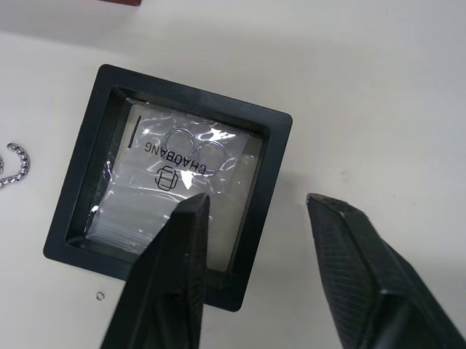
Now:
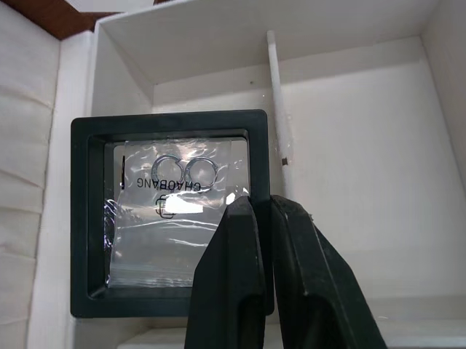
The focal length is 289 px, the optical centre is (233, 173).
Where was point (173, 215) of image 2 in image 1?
moved
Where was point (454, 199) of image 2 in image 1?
out of view
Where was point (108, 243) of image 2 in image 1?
moved
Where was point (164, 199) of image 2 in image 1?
moved
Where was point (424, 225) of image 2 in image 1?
out of view
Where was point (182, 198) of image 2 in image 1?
moved
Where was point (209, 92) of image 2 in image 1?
out of view
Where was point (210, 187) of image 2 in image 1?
moved
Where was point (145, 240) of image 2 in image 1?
moved
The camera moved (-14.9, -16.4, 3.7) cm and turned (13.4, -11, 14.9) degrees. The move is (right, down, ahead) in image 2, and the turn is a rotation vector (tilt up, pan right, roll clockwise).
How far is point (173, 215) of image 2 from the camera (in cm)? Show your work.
In image 1: it moved, so can't triangulate
Depth ~ 10.1 cm
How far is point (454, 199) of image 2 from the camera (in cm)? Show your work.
In image 1: out of view, so can't triangulate
Depth ~ 12.8 cm
